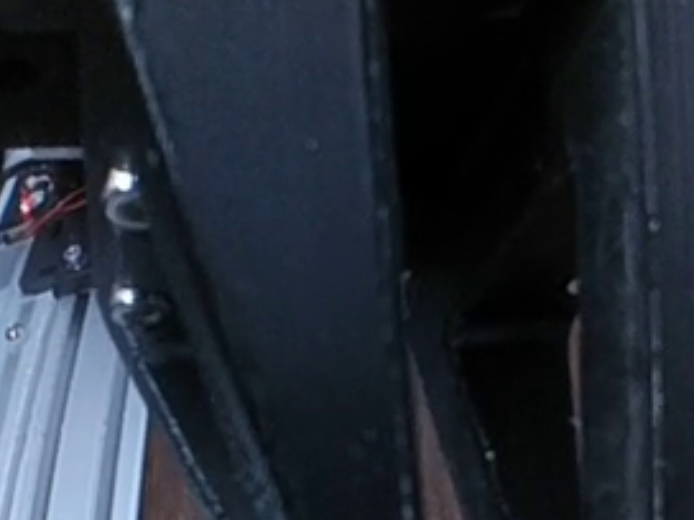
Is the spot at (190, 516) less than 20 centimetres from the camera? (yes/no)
no

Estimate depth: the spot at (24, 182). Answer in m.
Depth: 0.503 metres.

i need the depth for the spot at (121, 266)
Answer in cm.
8.9 centimetres, roughly.

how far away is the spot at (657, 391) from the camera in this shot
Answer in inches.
Roughly 2.4 inches from the viewpoint.

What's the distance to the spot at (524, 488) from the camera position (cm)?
9.0 centimetres.

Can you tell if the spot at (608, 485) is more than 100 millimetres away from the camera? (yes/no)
no

